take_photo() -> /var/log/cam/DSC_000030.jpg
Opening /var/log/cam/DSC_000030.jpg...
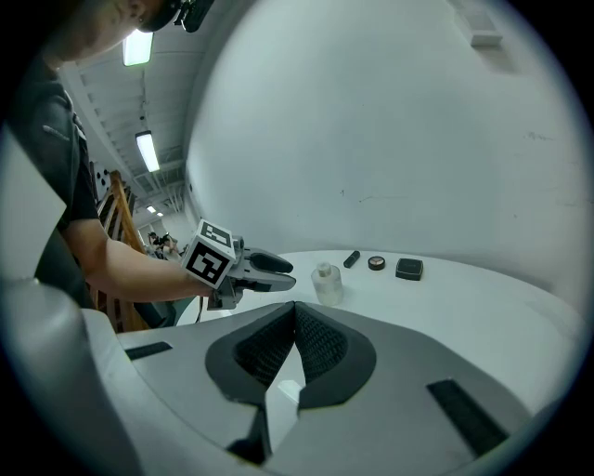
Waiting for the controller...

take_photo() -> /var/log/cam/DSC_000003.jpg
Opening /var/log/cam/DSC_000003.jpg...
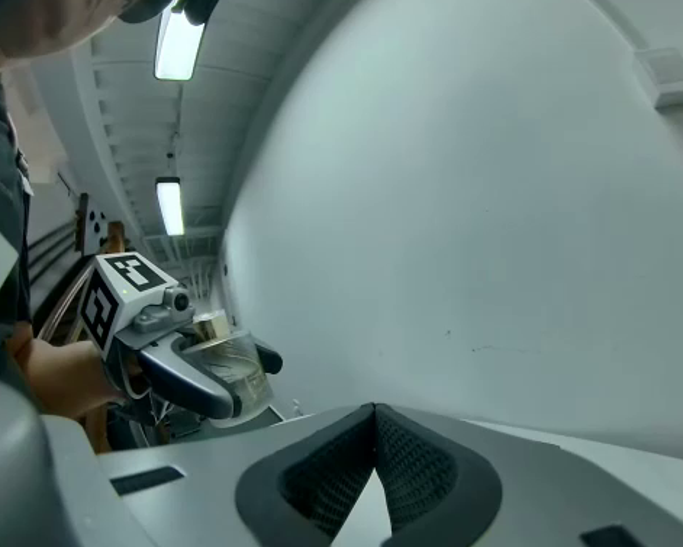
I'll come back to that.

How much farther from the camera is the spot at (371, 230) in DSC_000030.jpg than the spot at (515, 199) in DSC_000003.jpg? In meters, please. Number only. 0.130
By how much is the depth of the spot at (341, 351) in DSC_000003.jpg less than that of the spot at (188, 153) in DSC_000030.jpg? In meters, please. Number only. 0.862
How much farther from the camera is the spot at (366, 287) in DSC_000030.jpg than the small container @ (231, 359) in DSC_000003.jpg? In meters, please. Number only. 0.149
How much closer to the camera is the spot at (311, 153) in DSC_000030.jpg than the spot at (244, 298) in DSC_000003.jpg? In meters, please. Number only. 1.650
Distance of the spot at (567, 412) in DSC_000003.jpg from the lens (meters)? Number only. 0.217
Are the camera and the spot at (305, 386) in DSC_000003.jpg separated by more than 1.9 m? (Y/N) N
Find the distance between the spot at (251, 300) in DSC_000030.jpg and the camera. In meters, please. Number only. 0.399
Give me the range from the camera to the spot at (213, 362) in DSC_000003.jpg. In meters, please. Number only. 0.166
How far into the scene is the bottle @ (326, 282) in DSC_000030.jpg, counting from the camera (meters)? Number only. 0.296
